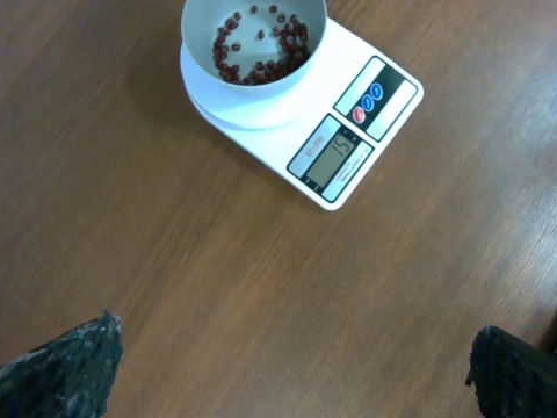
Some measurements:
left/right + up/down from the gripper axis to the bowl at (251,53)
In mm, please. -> left by 47 mm / up by 49 mm
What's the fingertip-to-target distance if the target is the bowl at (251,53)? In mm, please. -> 312 mm
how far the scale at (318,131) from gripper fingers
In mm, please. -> 281 mm
